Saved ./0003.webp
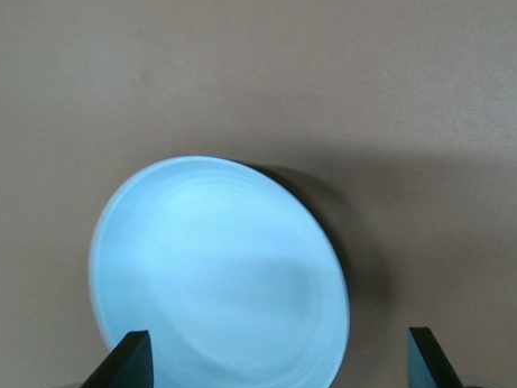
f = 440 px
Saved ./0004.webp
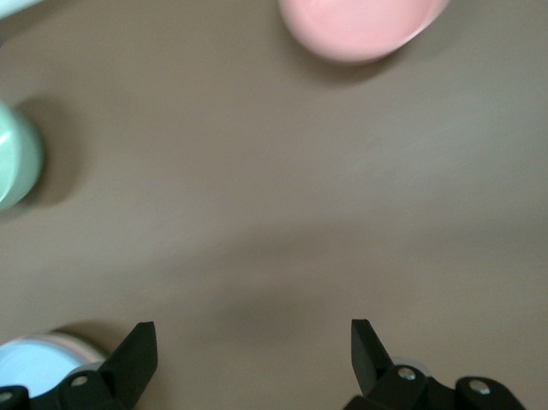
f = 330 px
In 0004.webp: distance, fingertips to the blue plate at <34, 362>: 13.2 in
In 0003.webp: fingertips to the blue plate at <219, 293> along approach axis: 6.1 in
